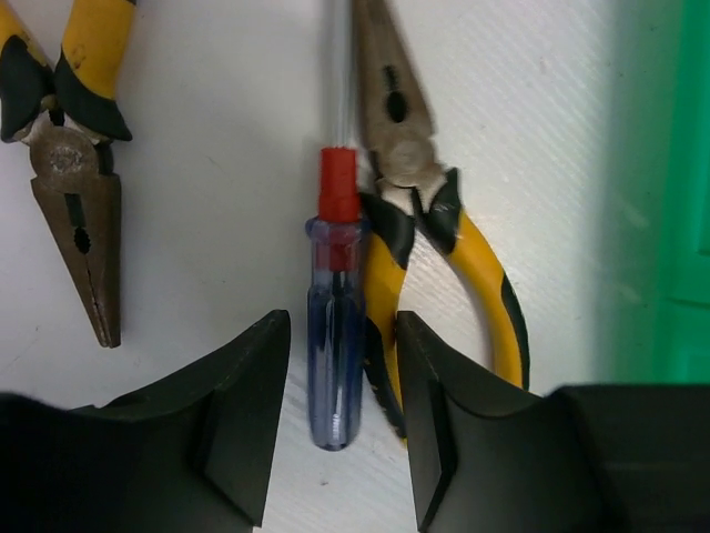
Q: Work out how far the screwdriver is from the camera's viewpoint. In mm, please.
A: 130
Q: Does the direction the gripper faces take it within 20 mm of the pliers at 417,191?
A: nope
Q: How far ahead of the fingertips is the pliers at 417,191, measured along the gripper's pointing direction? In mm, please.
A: 23
